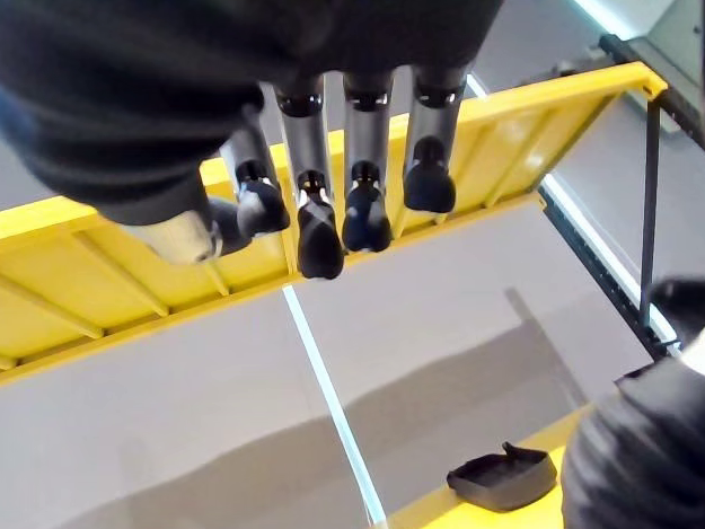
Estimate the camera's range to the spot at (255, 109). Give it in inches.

4.2 inches

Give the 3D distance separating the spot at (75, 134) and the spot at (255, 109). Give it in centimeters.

4.7 centimeters

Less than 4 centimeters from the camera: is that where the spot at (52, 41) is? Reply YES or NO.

NO

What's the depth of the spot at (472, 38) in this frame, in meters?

0.087 meters

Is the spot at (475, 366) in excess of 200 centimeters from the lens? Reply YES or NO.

NO

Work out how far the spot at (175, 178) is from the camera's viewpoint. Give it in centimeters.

10.9 centimeters

